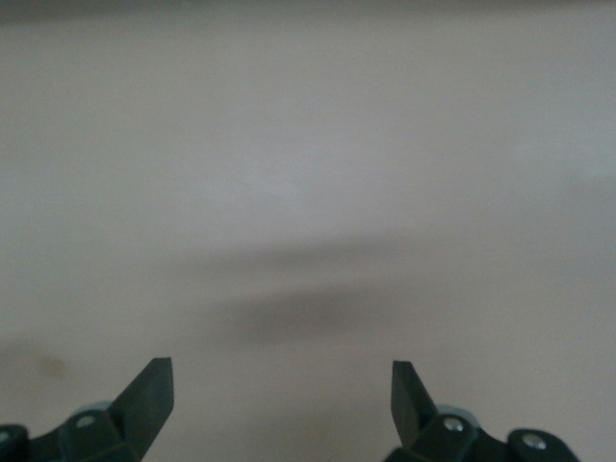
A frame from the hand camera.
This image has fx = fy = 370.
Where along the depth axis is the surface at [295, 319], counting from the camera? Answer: 491 millimetres
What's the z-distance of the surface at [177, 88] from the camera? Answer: 463 millimetres
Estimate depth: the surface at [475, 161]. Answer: 493 millimetres
